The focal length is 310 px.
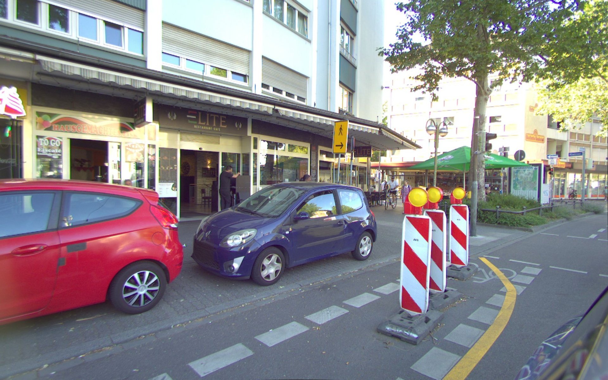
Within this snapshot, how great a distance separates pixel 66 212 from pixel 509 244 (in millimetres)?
9030

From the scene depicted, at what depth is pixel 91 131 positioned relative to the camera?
8.05m

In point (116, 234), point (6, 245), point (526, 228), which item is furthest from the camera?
point (526, 228)

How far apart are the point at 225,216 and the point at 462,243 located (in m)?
6.08

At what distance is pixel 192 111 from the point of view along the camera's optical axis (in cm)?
973

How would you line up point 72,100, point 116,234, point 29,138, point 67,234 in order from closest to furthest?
point 67,234 → point 116,234 → point 29,138 → point 72,100

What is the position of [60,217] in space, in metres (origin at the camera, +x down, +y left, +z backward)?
(0.30, 2.37, -3.11)

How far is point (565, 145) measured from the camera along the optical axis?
33848 mm

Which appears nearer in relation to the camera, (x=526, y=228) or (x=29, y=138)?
(x=29, y=138)

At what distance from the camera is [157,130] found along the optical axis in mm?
9094

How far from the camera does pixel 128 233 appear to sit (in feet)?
11.5

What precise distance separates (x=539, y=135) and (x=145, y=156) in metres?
35.0

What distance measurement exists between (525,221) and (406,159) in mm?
24540

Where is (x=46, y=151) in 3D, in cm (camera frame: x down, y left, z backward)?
(-80, 601, -746)

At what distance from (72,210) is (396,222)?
32.1 ft

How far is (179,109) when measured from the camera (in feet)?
31.1

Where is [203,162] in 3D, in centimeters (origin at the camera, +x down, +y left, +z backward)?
(-119, 513, -1665)

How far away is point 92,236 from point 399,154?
1355 inches

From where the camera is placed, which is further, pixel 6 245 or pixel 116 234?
pixel 116 234

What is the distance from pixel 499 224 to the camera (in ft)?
35.8

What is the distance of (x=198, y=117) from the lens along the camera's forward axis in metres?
9.86

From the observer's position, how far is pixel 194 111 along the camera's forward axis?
9.80 m

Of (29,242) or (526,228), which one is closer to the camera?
(29,242)
